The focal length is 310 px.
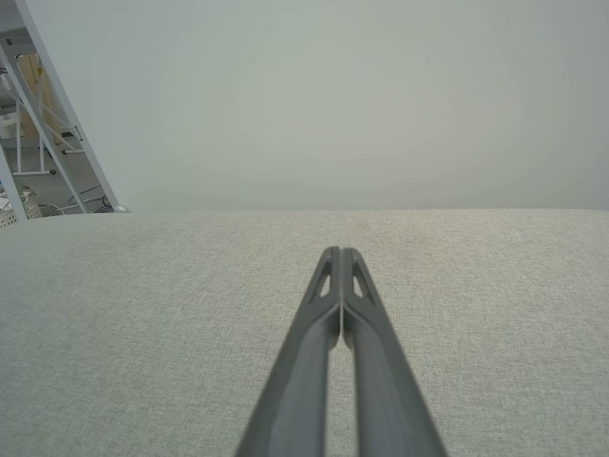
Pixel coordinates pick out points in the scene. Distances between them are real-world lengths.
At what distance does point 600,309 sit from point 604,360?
5.7 cm

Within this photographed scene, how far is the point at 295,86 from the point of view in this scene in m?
0.584

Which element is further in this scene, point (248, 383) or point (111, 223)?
point (111, 223)

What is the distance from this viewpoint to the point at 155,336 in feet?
0.905

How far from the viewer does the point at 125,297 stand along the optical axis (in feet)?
1.065

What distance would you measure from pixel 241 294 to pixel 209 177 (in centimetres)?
50.1

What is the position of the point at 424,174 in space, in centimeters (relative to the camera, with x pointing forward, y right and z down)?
(61.3, 24.4, -10.9)

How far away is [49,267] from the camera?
0.400 meters

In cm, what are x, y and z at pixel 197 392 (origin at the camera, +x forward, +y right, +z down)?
(22.7, -7.6, 11.7)

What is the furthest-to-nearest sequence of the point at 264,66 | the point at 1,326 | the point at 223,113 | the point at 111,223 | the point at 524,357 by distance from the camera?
the point at 223,113 → the point at 264,66 → the point at 111,223 → the point at 1,326 → the point at 524,357

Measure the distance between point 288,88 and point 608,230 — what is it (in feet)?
1.764

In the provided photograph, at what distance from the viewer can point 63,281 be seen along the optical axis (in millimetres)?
367

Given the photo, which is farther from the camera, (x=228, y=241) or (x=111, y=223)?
(x=111, y=223)

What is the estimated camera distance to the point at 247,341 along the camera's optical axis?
25.6cm

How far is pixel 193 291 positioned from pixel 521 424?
286mm

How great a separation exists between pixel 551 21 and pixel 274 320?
1.944 feet

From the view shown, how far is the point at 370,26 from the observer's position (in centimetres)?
50.1

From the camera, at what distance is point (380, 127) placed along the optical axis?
0.587 m

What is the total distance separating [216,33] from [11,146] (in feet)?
8.666

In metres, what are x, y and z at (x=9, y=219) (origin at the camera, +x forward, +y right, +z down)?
(1.297, -1.184, -0.037)

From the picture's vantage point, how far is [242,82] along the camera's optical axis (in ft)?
1.984

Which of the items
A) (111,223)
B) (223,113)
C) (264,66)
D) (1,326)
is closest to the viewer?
(1,326)

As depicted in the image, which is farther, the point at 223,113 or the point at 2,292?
the point at 223,113
